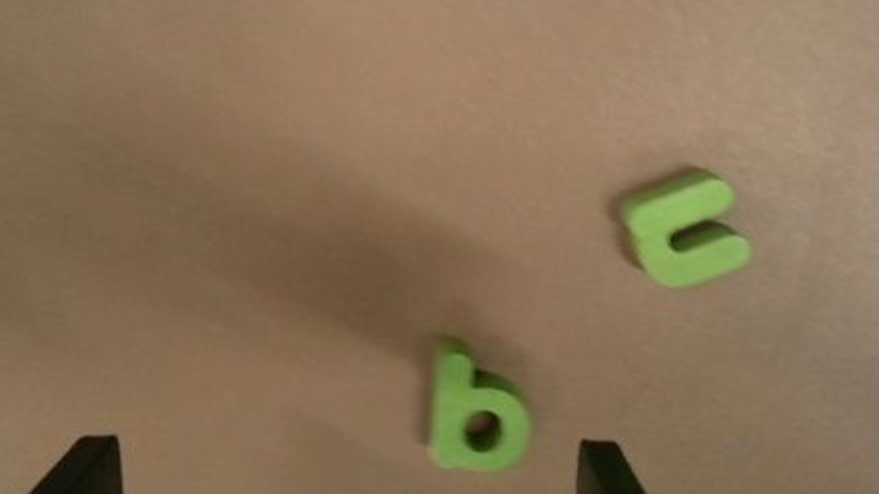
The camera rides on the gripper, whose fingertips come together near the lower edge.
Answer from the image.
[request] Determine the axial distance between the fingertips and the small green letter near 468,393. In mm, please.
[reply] Roughly 27 millimeters
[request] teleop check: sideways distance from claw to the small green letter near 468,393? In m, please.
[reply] 0.028 meters right
